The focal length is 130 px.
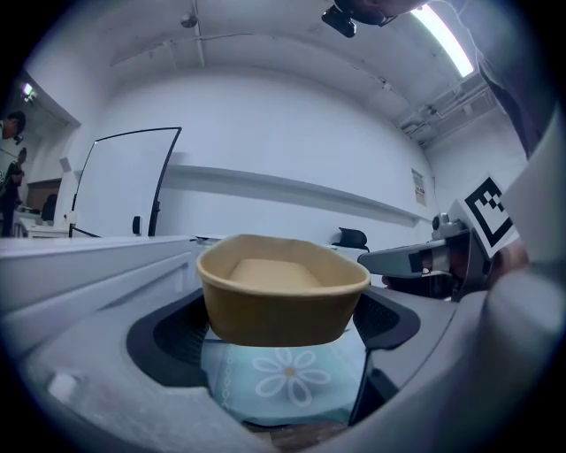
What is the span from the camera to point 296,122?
113.3 centimetres

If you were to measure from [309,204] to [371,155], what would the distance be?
107.8 centimetres

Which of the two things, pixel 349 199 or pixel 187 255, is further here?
pixel 349 199

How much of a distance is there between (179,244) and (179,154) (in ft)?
3.826

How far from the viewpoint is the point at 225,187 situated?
3.509ft

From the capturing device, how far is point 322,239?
1.230m

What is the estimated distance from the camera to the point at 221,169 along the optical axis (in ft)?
3.089

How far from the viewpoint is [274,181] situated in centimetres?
112.1

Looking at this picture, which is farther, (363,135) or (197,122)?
(363,135)

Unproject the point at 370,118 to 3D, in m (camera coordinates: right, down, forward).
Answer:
(1.294, -1.605, 1.459)

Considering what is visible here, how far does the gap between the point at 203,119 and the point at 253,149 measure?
60.2cm

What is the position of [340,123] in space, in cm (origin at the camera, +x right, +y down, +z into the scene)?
(66.6, -120.2, 127.4)

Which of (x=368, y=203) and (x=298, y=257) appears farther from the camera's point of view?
(x=368, y=203)

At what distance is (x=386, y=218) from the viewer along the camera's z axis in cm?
145.9

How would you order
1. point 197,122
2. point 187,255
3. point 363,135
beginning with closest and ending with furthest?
1. point 187,255
2. point 197,122
3. point 363,135

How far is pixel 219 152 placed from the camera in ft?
3.083

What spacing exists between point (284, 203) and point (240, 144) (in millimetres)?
632

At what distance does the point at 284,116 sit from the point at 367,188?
113.3 centimetres

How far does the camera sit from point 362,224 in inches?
53.24

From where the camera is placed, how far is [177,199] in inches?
37.89

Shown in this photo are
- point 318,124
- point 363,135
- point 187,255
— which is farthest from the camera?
point 363,135

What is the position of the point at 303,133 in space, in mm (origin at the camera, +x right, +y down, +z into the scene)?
(198, -897, 1138)

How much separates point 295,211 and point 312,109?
1.208 metres
